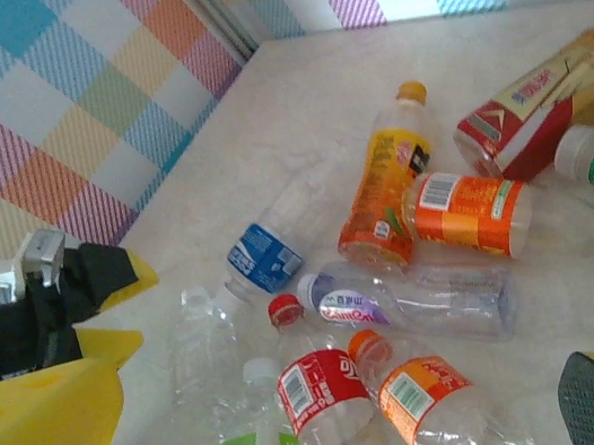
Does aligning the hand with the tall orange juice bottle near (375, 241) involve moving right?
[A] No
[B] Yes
B
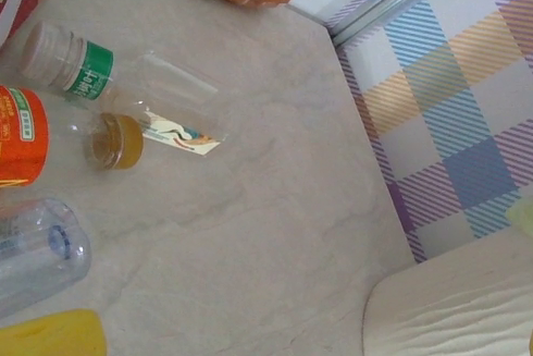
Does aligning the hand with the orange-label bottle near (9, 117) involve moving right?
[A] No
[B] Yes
A
